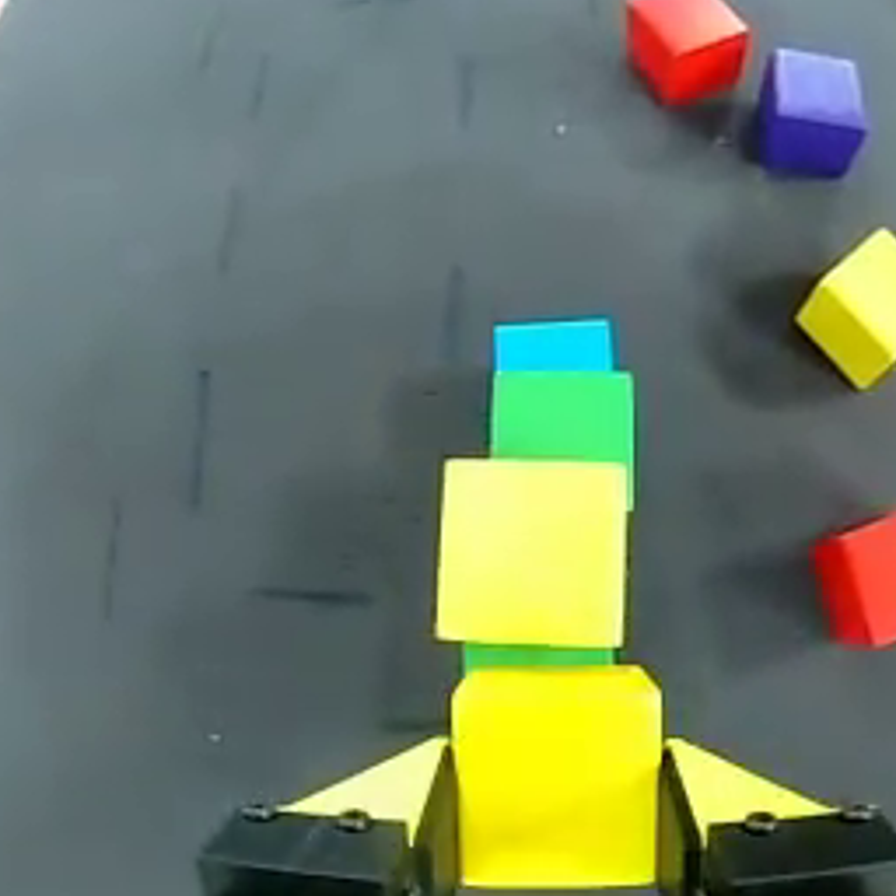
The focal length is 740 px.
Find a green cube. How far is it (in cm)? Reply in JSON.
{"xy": [547, 418], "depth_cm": 15.4}
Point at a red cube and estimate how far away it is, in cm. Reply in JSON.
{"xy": [687, 36], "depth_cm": 20.8}
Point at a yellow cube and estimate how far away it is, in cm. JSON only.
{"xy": [883, 299], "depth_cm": 18.7}
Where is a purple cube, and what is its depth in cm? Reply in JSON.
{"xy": [813, 124], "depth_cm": 20.2}
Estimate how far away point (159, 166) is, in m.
0.24
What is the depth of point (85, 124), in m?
0.25
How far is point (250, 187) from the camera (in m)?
0.24
